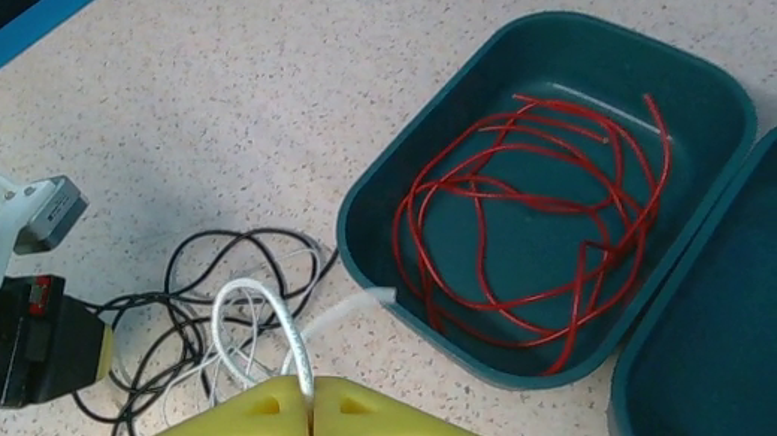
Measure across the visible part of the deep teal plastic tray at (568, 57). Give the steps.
Real size ≈ 16.5 cm
Edges: (433, 99), (666, 274)
Apparent size = sqrt((666 - 433)^2 + (274 - 99)^2) = 291 px
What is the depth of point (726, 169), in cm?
31.6
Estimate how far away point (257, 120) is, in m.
0.485
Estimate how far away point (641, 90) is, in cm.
39.5
